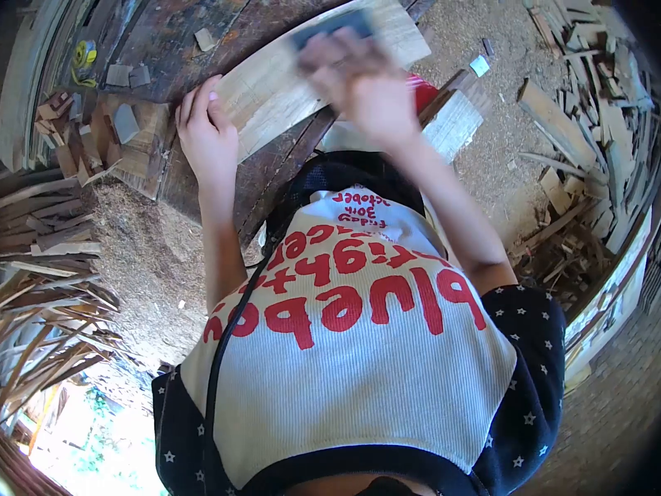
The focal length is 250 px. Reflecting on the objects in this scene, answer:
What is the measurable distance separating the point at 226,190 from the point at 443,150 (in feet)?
1.93

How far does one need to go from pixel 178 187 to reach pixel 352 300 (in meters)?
0.32

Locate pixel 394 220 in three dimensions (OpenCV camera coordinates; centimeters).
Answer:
(7.9, -3.4, 30.8)

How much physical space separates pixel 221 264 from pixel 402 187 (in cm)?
27.6

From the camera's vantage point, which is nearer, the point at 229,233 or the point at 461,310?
the point at 461,310

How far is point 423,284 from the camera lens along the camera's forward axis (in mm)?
158

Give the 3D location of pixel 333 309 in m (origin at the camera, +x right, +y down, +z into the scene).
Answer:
(0.002, 0.039, 0.159)

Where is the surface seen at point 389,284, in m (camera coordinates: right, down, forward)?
(0.039, 0.024, 0.163)

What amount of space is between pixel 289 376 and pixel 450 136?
2.264 ft

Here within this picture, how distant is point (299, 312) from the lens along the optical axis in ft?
0.53

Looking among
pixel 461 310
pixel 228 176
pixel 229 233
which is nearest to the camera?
pixel 461 310

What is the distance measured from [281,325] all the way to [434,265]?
11.3 centimetres

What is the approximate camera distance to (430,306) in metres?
0.15

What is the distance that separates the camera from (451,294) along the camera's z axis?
0.15 metres

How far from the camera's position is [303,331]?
0.507 ft

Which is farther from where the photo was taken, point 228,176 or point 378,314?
point 228,176

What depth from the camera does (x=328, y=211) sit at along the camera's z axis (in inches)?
12.02

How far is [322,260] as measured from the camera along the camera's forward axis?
19.4cm

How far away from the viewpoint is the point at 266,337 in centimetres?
15.6

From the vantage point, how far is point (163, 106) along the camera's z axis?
244 mm

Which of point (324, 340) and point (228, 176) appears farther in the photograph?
point (228, 176)

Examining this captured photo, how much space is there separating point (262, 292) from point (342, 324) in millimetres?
65

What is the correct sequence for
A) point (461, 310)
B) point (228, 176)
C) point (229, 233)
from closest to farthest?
point (461, 310)
point (228, 176)
point (229, 233)
